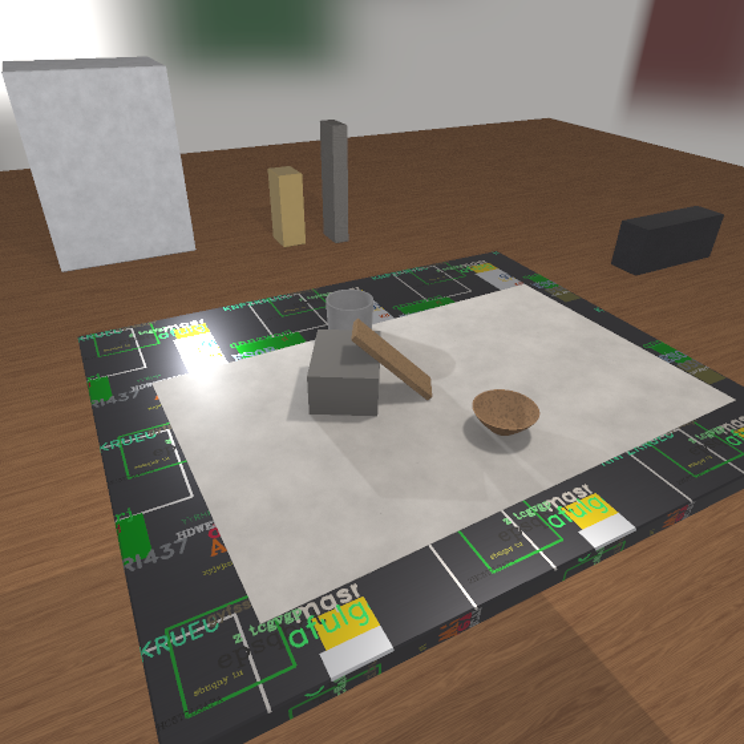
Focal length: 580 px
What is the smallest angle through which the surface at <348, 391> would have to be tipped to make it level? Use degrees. 90 deg
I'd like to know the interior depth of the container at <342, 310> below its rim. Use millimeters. 58 mm
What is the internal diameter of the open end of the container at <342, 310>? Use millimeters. 68 mm
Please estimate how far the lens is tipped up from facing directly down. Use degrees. 57 deg
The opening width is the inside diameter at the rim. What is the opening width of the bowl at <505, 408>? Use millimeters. 79 mm
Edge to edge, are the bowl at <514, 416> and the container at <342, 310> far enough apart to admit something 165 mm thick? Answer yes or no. yes
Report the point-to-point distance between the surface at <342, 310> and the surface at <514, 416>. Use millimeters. 301 mm
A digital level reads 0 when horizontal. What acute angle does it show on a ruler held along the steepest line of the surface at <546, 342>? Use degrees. 0 deg
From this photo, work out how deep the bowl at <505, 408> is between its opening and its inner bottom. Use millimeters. 27 mm
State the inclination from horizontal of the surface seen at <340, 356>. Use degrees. 0 deg
